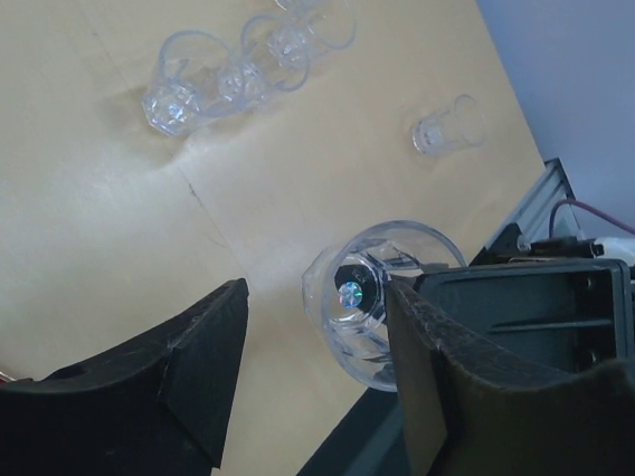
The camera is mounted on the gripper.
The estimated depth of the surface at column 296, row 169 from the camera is 43.1 cm.
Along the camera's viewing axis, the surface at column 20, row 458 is 5.0 cm out.
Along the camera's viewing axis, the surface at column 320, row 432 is 40.6 cm out.
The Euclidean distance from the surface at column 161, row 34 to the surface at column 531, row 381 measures 39.3 cm.
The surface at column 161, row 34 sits 36.6 cm from the camera.
